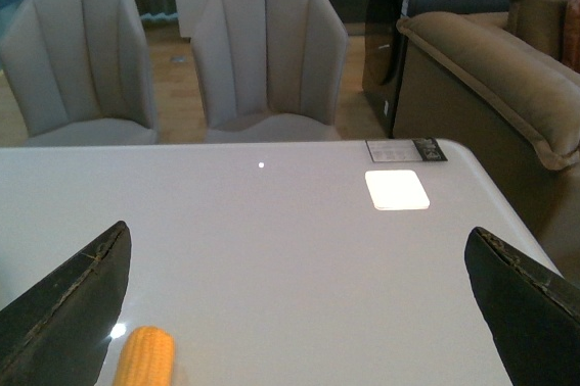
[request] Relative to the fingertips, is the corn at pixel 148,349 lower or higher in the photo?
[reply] lower
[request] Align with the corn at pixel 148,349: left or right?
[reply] left
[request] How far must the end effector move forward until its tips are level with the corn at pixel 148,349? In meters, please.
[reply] 0.160
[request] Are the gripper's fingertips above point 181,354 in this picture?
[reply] yes
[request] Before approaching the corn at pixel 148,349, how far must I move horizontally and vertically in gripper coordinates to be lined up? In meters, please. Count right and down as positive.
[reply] (-0.118, 0.289)
